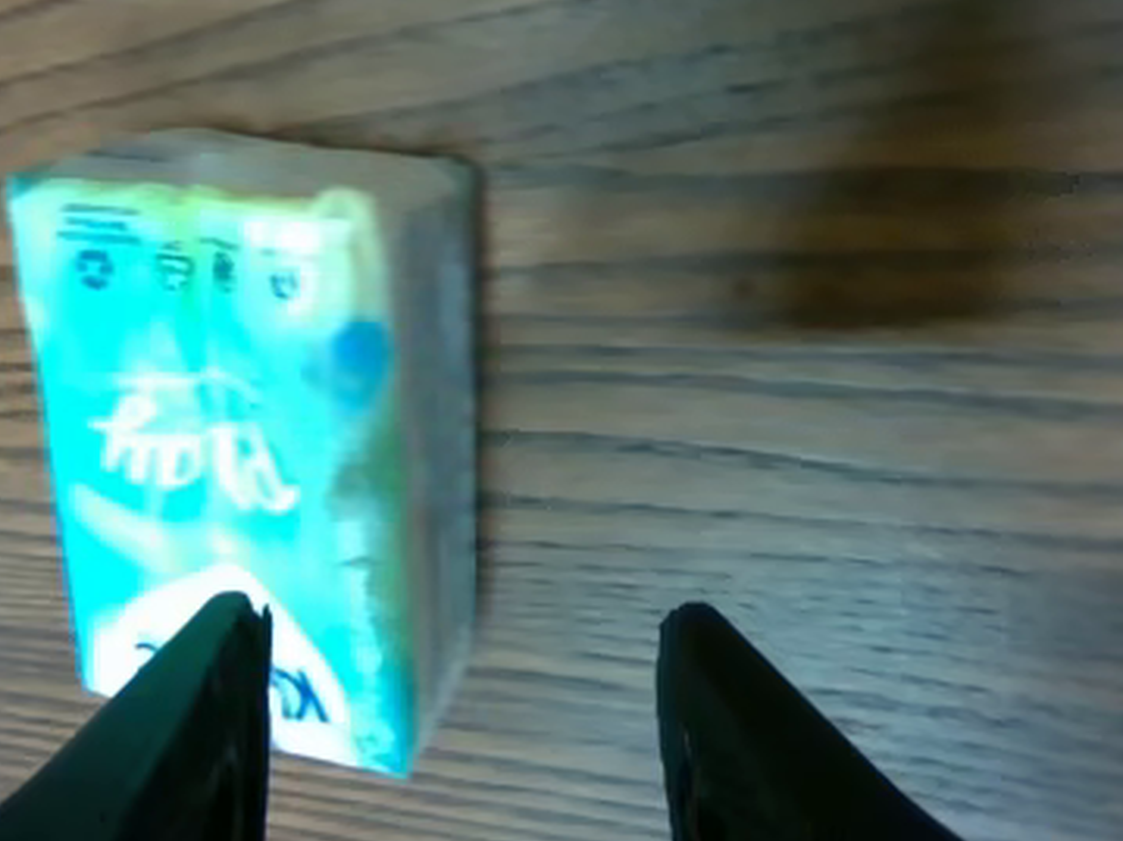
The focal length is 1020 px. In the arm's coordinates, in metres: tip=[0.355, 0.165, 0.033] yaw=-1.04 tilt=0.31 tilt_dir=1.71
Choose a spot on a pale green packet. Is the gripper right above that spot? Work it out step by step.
Pale green packet: pixel (245, 267)
Spot straight below the gripper: (583, 454)
Offset right in the picture ~ -0.033 m
Offset up in the picture ~ 0.030 m
Picture right, in the arm's axes = (cos(yaw), sin(yaw)) = (cos(-1.04), sin(-1.04)) = (0.506, -0.862)
Picture up, in the arm's axes = (-sin(yaw), cos(yaw)) = (0.862, 0.506)
Move = offset right * picture right + offset up * picture up = -0.033 * (0.506, -0.862) + 0.030 * (0.862, 0.506) = (0.009, 0.044) m
New position = tip + move = (0.355, 0.165) + (0.009, 0.044) = (0.364, 0.209) m
Length of the move = sqrt(0.009**2 + 0.044**2) = 0.045 m
Lined up (within 0.02 m)? 0.045 >= 0.02, so no
